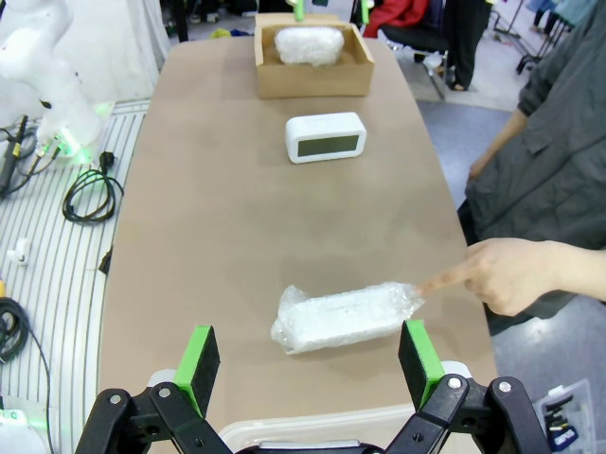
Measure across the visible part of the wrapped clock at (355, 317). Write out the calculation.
Physical size ≈ 17.0 cm
Endpoints: (275, 320), (411, 315)
Size in the image = √((411 − 275)² + (320 − 315)²) = 136 px
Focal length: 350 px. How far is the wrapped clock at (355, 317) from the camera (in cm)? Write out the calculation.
Distance = focal length × physical size ÷ size in the image = 350 × 17.0 ÷ 136 = 43.8 cm
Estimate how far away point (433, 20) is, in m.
1.920
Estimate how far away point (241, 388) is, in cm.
42.7
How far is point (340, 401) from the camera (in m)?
0.424
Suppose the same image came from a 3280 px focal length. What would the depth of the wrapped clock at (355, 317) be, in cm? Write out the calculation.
Distance = focal length × physical size ÷ size in the image = 3280 × 17.0 ÷ 136 = 410.0 cm
